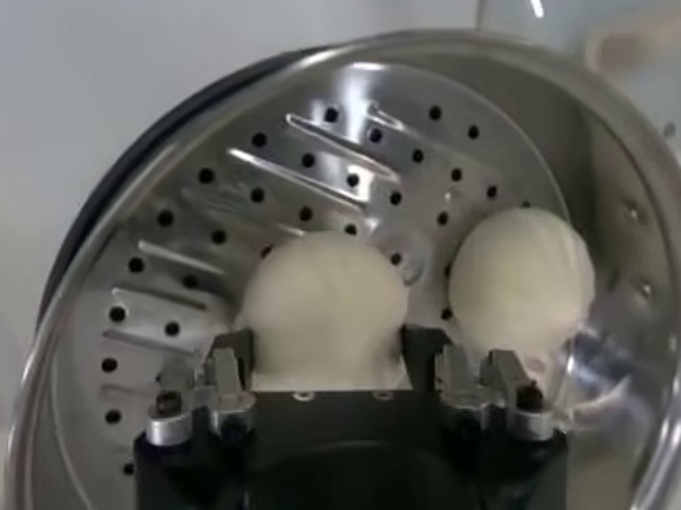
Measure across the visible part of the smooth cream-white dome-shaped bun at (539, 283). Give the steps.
Real size ≈ 6.8 cm
Edges: (449, 283), (593, 283)
Apparent size = 593 − 449 = 144 px
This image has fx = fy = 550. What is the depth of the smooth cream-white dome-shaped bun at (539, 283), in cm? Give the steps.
Distance = focal length × real size ÷ apparent size = 550 × 6.8 ÷ 144 = 26.0 cm
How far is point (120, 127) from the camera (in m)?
0.360
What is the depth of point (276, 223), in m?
0.250
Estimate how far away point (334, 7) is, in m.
0.394
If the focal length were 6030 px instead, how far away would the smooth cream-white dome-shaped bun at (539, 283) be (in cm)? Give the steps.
Distance = focal length × real size ÷ apparent size = 6030 × 6.8 ÷ 144 = 284.8 cm
